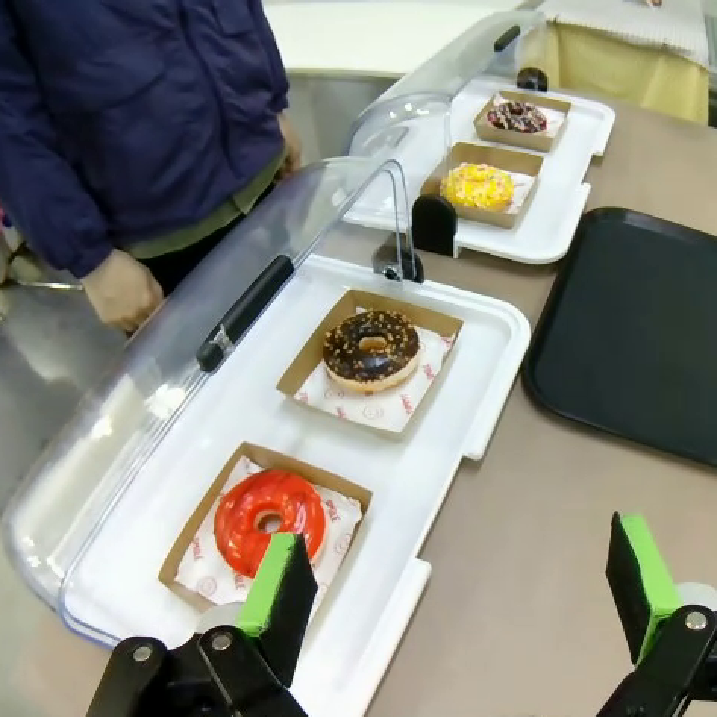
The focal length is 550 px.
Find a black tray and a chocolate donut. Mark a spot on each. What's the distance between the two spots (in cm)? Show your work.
Black tray: pixel (654, 349), depth ≈ 53.6 cm
Chocolate donut: pixel (372, 352), depth ≈ 51.6 cm
Difference in the image plane ≈ 28.9 cm
Depth difference = 53.6 - 51.6 = 2.0 cm
Total distance = sqrt(difference in the image plane^2 + depth difference^2) = sqrt(28.9^2 + 2.0^2) = 29.0 cm
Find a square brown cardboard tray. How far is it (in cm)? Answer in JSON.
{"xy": [267, 458], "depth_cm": 45.5}
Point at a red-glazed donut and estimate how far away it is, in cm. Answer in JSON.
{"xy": [270, 493], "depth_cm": 42.0}
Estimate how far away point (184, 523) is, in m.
0.448
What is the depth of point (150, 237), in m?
0.693
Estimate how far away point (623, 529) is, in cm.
12.2
